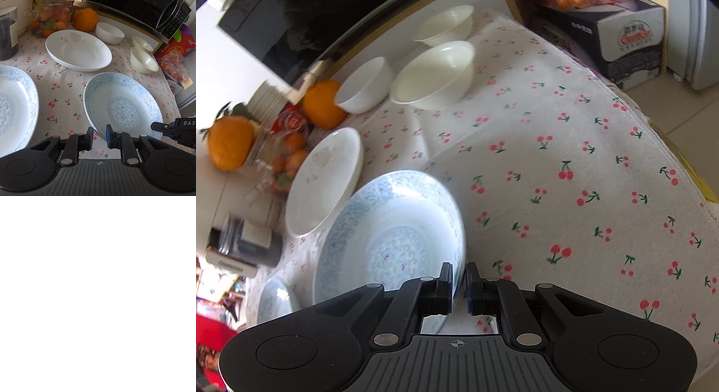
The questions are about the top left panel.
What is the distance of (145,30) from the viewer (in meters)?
0.470

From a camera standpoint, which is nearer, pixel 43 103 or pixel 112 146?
pixel 112 146

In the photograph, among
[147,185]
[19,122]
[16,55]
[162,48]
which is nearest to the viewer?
[147,185]

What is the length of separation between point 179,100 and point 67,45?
889mm

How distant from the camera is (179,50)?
0.608 m

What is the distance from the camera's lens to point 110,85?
24.0 centimetres

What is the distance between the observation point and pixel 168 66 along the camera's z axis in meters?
0.614

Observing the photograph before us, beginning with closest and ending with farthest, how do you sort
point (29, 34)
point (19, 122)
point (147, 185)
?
1. point (147, 185)
2. point (19, 122)
3. point (29, 34)

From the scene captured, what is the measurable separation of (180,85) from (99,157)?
0.822 m

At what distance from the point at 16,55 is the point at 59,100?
0.577ft

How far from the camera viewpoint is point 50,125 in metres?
0.164

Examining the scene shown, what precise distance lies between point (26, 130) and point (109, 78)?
188 mm

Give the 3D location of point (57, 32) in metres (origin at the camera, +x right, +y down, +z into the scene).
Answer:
(-0.112, -0.185, 0.260)

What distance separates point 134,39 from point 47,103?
1.358 feet

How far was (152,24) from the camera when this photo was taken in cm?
38.8

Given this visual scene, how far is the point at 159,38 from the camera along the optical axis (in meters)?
0.501

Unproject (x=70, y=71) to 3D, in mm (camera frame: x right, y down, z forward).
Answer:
(-62, -59, 240)

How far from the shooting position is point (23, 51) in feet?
0.734

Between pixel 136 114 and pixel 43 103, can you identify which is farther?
pixel 136 114

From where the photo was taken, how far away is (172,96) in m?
0.352

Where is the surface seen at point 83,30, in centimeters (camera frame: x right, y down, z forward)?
(-5.5, -25.1, 35.8)

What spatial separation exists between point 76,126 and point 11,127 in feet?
0.363

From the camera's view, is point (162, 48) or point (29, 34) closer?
point (29, 34)
